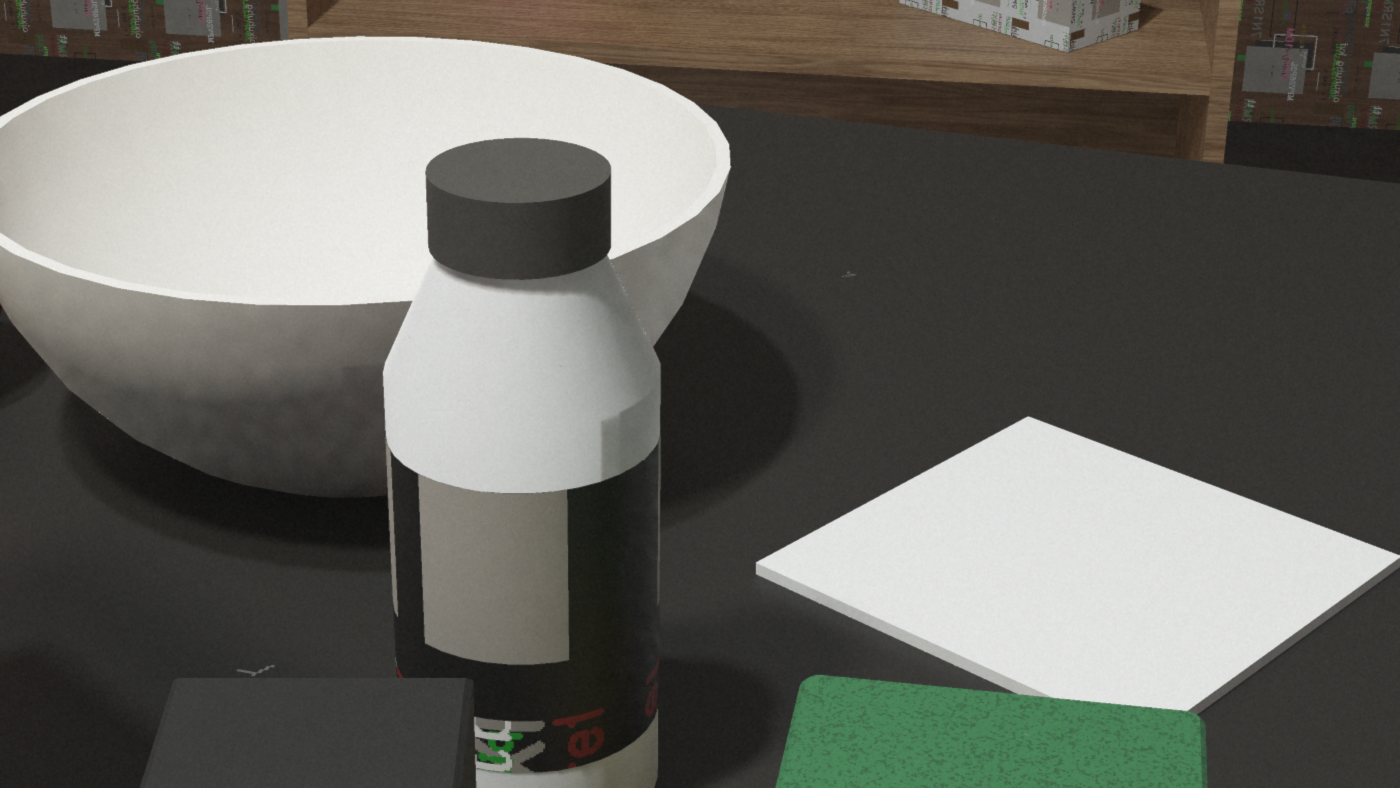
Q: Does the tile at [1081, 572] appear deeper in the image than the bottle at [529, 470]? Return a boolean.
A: True
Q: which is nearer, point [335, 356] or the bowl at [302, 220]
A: Going with point [335, 356].
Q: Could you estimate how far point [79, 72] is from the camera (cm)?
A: Its depth is about 377.9 cm.
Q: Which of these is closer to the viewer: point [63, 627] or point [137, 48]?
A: Pretty sure it's point [63, 627].
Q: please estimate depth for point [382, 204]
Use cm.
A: Roughly 63.0 cm.
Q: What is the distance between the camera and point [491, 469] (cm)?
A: Roughly 40.3 cm from the viewpoint.
